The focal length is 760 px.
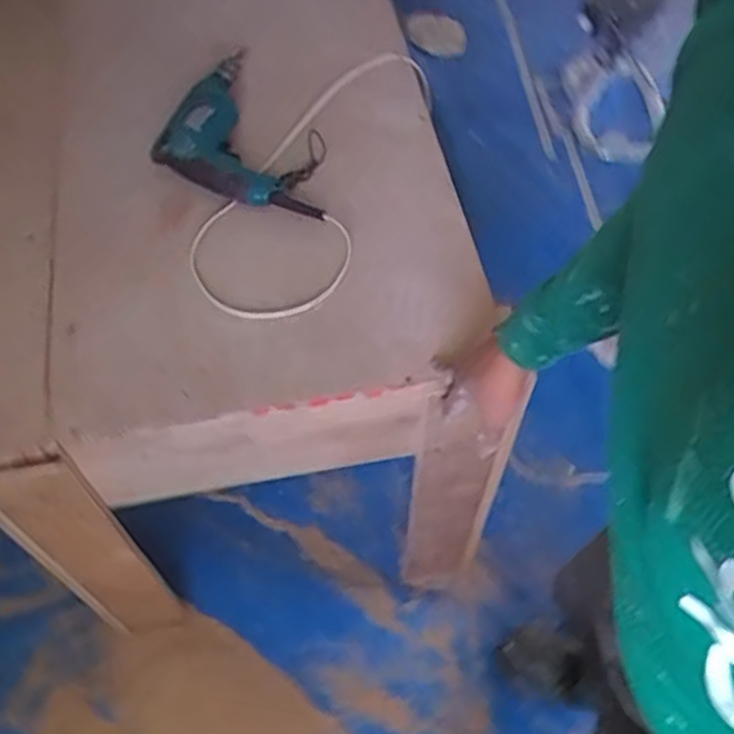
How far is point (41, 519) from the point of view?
93.9 centimetres

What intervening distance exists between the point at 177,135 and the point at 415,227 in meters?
0.314

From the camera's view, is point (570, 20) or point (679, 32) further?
point (570, 20)

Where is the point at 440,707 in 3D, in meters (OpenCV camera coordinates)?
(0.127, 0.586, 1.312)

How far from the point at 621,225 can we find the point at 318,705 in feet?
3.512

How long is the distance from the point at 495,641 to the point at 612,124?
136.8 centimetres

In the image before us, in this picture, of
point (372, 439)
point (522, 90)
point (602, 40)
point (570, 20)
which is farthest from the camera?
point (570, 20)

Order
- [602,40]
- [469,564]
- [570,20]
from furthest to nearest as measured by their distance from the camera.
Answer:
[570,20] → [602,40] → [469,564]

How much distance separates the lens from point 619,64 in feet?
6.482

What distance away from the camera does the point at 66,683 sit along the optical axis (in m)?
1.328

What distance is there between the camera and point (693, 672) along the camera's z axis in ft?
1.166

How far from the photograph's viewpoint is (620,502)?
381mm

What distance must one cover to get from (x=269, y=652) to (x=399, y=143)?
891 mm

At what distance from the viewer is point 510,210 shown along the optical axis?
1868 millimetres

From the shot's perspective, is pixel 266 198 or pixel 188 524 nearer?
pixel 266 198

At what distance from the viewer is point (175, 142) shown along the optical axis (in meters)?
0.939

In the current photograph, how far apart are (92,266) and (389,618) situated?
2.639 feet

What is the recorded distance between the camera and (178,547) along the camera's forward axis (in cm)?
127.9

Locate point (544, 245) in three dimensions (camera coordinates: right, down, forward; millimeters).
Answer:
(441, -302, 1894)

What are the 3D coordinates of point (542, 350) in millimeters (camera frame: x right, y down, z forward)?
(149, -14, 648)

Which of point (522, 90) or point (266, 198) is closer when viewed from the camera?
point (266, 198)

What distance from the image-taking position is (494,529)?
58.71 inches

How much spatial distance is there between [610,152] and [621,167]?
0.050 metres
